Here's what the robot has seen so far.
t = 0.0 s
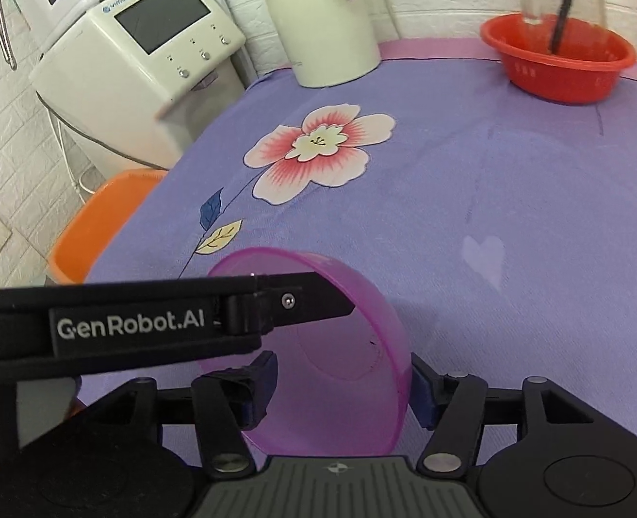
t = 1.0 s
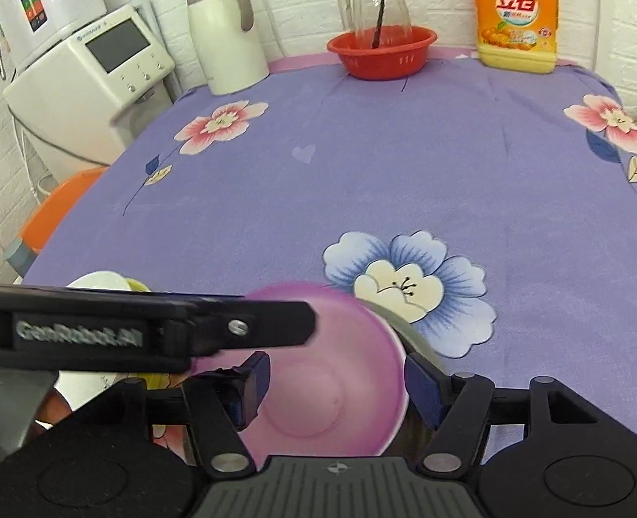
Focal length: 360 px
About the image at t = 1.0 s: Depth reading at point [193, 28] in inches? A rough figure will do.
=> Point [193, 28] is at a depth of 22 in.
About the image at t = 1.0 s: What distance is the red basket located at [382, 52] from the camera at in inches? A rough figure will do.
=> The distance between the lens and the red basket located at [382, 52] is 18 in.
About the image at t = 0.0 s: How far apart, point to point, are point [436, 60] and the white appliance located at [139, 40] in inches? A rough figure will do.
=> Straight-line distance, point [436, 60] to the white appliance located at [139, 40]: 17 in.
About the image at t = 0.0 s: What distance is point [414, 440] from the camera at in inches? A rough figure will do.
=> The estimated depth of point [414, 440] from the camera is 6 in.
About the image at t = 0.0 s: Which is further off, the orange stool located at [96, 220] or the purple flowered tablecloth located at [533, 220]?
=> As for the orange stool located at [96, 220] and the purple flowered tablecloth located at [533, 220], the farther away is the orange stool.
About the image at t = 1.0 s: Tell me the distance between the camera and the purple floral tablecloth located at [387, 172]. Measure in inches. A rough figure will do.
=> Along the camera's viewing axis, the purple floral tablecloth located at [387, 172] is 14 in out.
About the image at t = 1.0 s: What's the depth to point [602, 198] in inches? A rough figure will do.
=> The distance between the camera and point [602, 198] comes out to 10 in.
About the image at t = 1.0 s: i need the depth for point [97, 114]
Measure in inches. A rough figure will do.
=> The depth of point [97, 114] is 25 in.
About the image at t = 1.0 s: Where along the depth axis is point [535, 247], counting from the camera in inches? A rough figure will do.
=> Point [535, 247] is at a depth of 10 in.
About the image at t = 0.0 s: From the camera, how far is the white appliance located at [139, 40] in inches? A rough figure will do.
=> The distance between the camera and the white appliance located at [139, 40] comes out to 17 in.
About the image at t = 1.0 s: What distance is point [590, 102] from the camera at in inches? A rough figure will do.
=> From where the picture was taken, point [590, 102] is about 15 in away.
